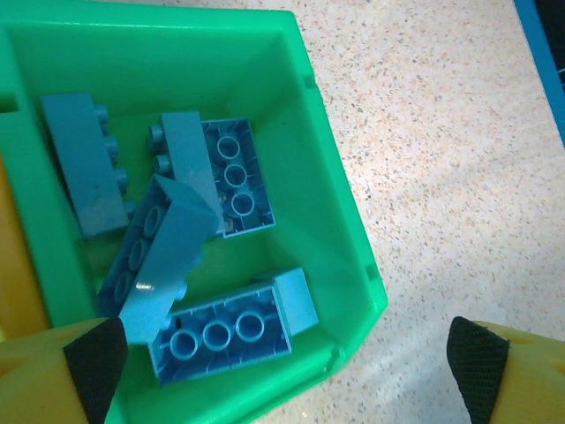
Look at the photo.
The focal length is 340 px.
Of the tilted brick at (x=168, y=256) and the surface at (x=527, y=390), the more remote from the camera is the tilted brick at (x=168, y=256).
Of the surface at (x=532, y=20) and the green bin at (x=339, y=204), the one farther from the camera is the surface at (x=532, y=20).
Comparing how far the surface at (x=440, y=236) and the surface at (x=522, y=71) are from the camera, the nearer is the surface at (x=440, y=236).
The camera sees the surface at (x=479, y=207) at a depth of 12 inches.
